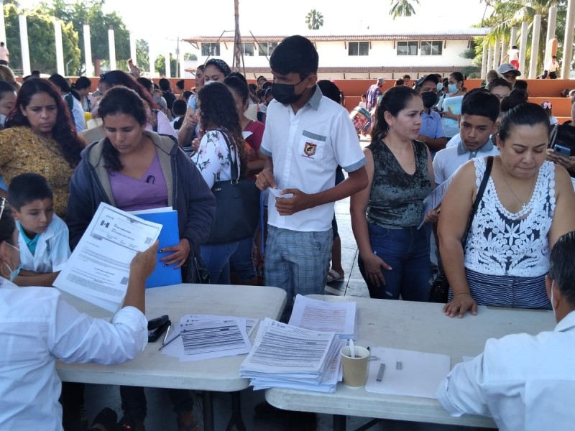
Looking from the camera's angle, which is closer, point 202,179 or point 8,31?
point 202,179

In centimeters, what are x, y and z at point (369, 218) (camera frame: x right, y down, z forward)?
(40, 2, 255)

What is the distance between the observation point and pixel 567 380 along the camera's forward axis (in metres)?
1.05

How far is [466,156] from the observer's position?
285cm

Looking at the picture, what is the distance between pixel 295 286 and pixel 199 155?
2.97 ft

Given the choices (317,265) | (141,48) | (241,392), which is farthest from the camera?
(141,48)

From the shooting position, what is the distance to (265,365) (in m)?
1.51

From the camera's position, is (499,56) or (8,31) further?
(8,31)

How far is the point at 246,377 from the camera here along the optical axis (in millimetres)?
1498

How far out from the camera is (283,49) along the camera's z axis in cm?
219

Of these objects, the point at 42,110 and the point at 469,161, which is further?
the point at 42,110

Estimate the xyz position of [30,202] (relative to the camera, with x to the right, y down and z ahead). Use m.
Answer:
(-1.09, -0.06, 2.20)

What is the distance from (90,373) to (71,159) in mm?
1538

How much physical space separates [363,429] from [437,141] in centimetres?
334

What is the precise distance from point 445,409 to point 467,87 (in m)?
17.3

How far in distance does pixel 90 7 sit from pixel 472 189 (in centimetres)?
6328

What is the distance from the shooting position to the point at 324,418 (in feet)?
8.81

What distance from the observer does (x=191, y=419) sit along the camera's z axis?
221 cm

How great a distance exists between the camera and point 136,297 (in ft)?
5.36

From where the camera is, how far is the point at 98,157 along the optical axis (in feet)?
6.93

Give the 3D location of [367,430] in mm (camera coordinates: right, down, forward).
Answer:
(383, 1029, 2490)

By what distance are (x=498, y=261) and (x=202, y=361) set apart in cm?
114

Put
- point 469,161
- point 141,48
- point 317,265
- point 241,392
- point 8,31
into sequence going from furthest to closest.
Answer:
point 141,48 → point 8,31 → point 241,392 → point 317,265 → point 469,161
